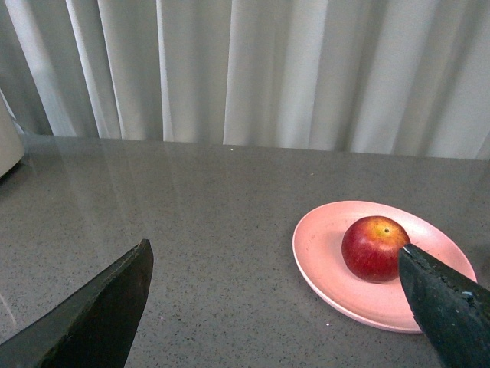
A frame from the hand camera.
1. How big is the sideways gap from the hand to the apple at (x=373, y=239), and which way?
right by 5.6 inches
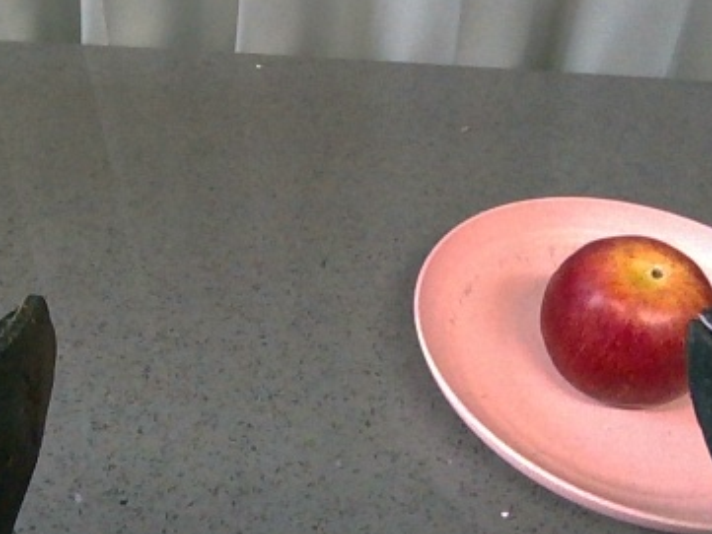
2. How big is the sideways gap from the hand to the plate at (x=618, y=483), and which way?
right by 5.4 inches
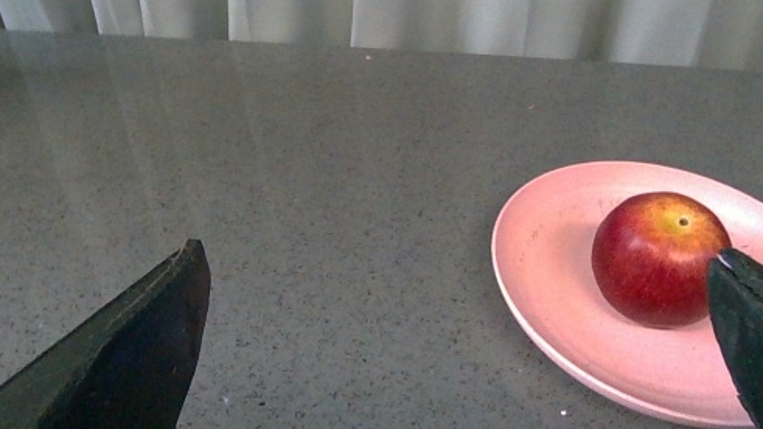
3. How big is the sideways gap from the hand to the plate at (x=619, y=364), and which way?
right by 4.8 inches
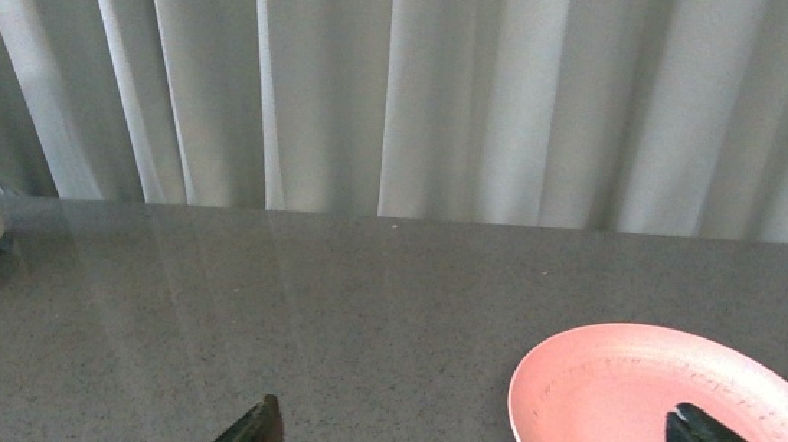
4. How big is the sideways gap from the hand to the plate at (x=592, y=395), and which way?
right by 5.2 inches
